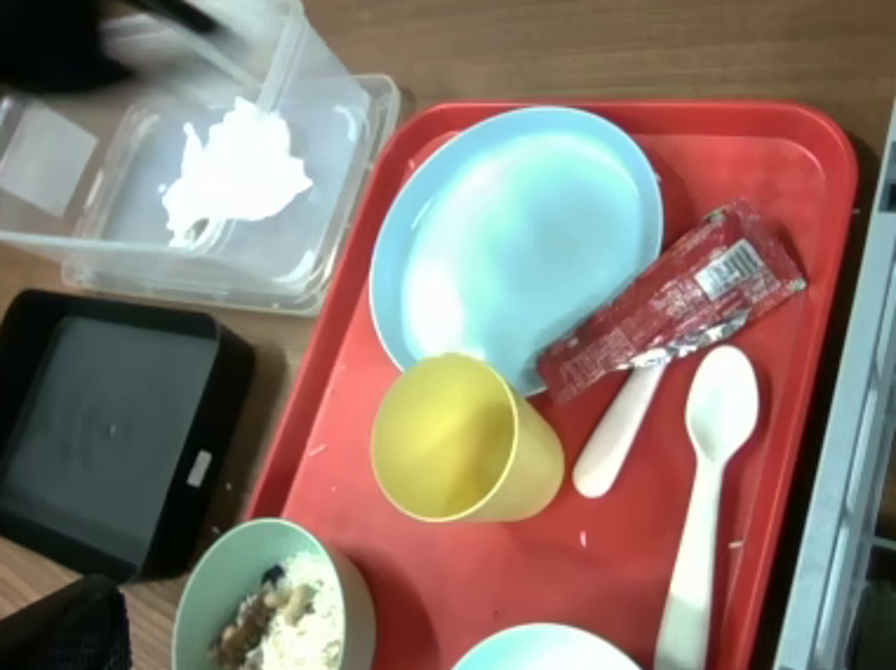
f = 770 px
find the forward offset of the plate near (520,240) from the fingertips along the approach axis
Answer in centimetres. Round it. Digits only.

36

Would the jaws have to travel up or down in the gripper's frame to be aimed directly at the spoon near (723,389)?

down

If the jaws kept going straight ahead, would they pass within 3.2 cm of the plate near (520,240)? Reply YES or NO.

NO

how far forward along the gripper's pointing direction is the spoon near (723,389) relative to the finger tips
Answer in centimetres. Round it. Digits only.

25

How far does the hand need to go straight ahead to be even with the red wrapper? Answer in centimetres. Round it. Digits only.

27

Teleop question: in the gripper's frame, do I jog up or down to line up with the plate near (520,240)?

down

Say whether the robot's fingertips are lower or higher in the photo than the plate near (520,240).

lower

